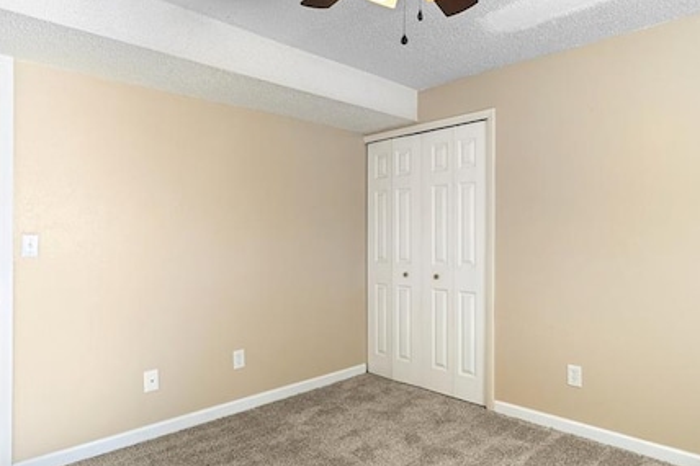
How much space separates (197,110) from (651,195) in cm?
278

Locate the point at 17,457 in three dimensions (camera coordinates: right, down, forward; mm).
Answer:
(-1646, 1113, 2452)

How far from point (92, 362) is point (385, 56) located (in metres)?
2.50

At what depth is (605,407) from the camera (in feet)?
8.65

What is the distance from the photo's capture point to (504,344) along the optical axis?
10.2 feet

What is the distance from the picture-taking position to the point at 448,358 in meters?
3.49

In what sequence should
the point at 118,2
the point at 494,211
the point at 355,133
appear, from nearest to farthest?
the point at 118,2 < the point at 494,211 < the point at 355,133

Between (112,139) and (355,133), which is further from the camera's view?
(355,133)

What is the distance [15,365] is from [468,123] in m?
3.06

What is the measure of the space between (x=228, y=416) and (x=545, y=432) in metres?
2.04

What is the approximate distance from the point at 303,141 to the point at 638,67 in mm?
2307

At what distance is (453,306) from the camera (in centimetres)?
345

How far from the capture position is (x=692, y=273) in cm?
232

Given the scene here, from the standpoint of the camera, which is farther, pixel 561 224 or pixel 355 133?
pixel 355 133

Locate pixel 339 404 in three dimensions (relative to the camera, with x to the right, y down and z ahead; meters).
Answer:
(-0.06, 1.22, 3.35)

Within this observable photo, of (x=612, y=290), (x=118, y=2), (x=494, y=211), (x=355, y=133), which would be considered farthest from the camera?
(x=355, y=133)

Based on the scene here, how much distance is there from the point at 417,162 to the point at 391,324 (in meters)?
1.36

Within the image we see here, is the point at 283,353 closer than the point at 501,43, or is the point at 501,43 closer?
the point at 501,43

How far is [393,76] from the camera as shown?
10.9ft

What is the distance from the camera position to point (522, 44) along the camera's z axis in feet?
8.94

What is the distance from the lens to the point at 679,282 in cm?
237

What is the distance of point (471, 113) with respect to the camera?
3290 millimetres

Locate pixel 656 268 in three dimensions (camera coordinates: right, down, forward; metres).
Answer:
(1.67, 0.19, 2.44)
